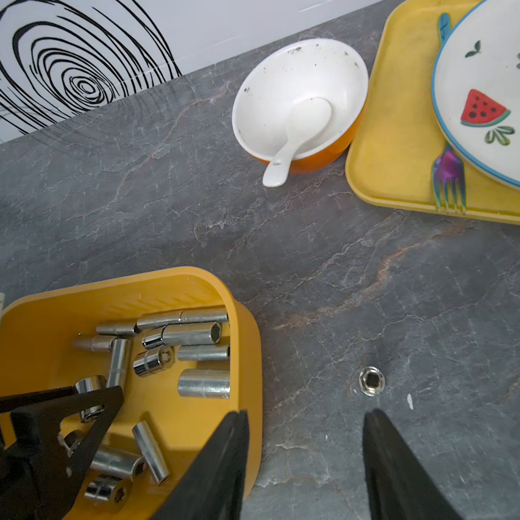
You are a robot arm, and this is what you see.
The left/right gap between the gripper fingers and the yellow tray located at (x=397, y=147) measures 81 mm right.
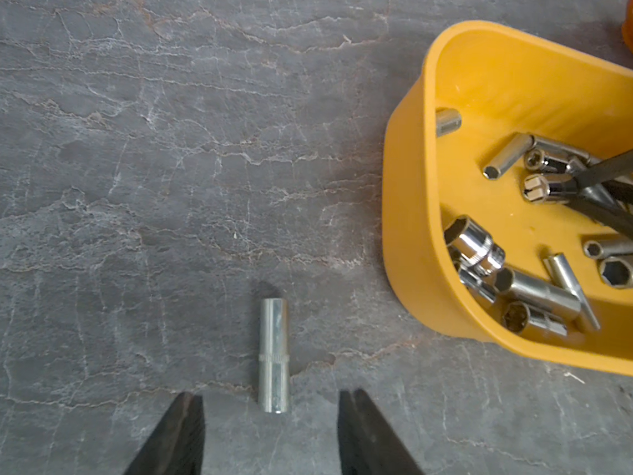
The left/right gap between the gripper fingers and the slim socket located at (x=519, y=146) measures 173 mm right.
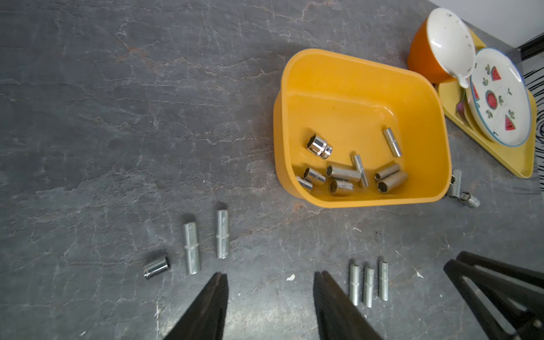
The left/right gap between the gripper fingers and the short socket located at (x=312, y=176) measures 55 mm right.
